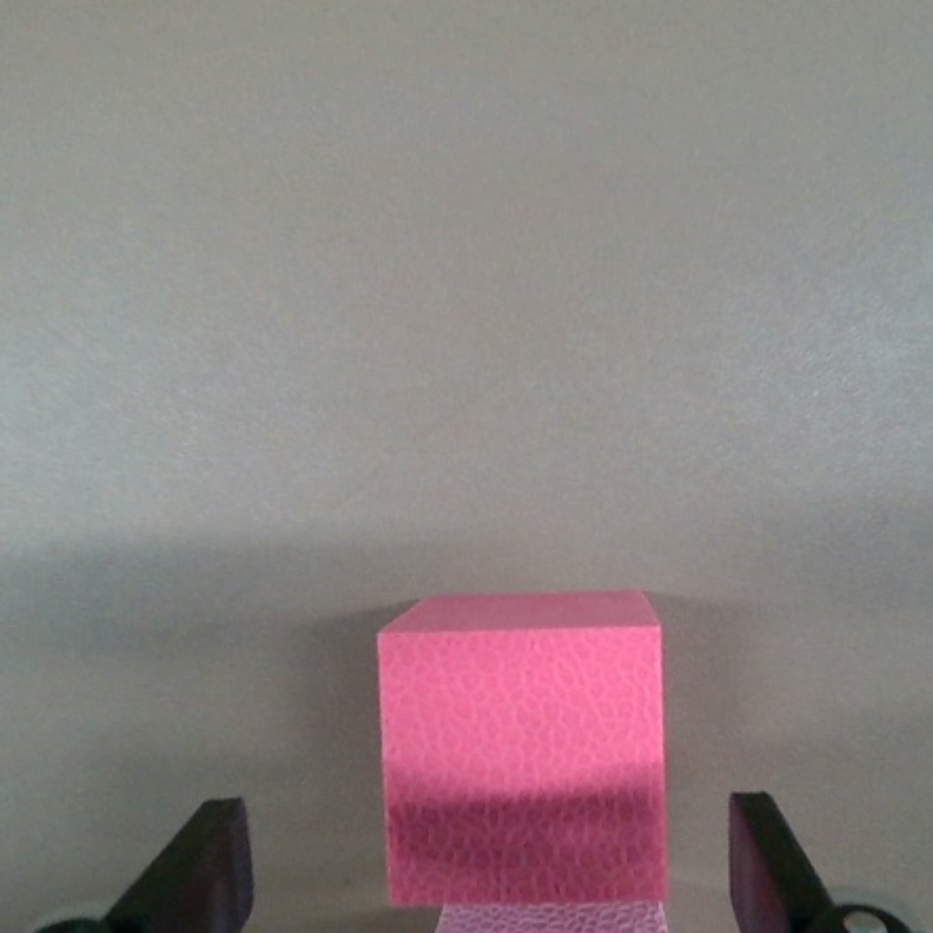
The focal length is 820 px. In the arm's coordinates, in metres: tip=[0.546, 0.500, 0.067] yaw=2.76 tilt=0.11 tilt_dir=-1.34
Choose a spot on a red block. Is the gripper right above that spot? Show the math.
Red block: pixel (522, 739)
Spot straight below the gripper: (494, 797)
Gap right in the image ≈ 0.006 m
Gap up in the image ≈ 0.012 m
Image right, in the arm's axes = (cos(yaw), sin(yaw)) = (cos(2.76), sin(2.76)) = (-0.928, 0.372)
Image up, in the arm's axes = (-sin(yaw), cos(yaw)) = (-0.372, -0.928)
Move = gap right × image right + gap up × image up = 0.006 × (-0.928, 0.372) + 0.012 × (-0.372, -0.928) = (-0.010, -0.009) m
New position = tip + move = (0.546, 0.500) + (-0.010, -0.009) = (0.536, 0.491) m
Distance to move = √((-0.010)² + (-0.009)²) = 0.013 m
Lined up (within 0.02 m)? 0.013 < 0.02, so yes
